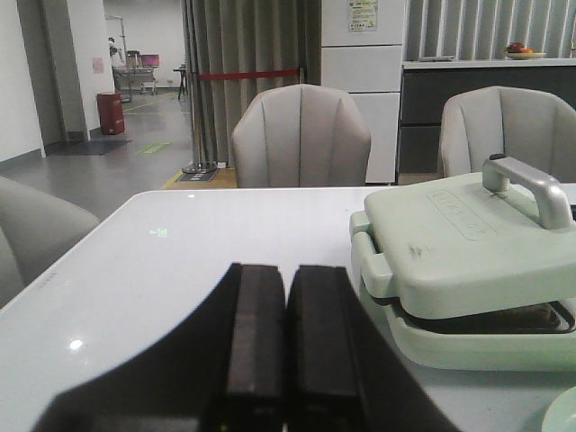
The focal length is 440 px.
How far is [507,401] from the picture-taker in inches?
13.97

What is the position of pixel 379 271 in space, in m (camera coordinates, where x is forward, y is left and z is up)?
(0.389, -0.080, -0.066)

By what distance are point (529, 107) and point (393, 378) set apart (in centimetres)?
148.0

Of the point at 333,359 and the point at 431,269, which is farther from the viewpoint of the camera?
the point at 431,269

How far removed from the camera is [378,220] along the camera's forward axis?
1.576ft

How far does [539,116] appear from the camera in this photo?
4.361 ft

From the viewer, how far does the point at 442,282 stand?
0.341 m

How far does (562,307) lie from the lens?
0.377 meters

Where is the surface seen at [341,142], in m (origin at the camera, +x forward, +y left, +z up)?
(1.552, -0.186, 0.188)

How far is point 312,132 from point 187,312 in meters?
1.189

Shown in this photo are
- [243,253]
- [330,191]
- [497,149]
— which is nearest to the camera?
[243,253]

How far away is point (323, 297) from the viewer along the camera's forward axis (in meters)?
0.099

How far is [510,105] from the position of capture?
1.361 metres

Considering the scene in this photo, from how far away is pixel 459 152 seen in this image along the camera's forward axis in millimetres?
1292

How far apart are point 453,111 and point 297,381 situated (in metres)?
1.368

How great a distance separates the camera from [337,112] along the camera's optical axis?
5.152 feet

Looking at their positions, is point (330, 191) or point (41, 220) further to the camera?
point (330, 191)

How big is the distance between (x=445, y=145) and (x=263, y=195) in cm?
63.9

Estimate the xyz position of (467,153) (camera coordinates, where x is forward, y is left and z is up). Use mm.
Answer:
(1322, -533, 127)

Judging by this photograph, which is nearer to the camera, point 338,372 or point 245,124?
point 338,372

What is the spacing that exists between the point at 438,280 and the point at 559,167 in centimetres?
118.0

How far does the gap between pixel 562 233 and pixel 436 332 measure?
13.3 cm

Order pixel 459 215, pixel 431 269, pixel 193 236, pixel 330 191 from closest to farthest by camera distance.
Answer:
1. pixel 431 269
2. pixel 459 215
3. pixel 193 236
4. pixel 330 191
